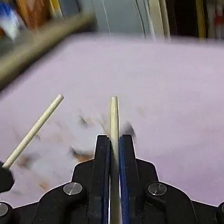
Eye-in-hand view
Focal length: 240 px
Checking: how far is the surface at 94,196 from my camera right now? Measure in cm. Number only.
8.2

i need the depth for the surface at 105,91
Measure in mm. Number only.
358

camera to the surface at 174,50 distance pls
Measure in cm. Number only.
40.6

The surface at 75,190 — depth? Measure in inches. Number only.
3.3

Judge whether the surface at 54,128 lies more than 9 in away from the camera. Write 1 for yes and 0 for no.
1

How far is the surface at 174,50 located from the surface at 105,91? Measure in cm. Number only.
15.0

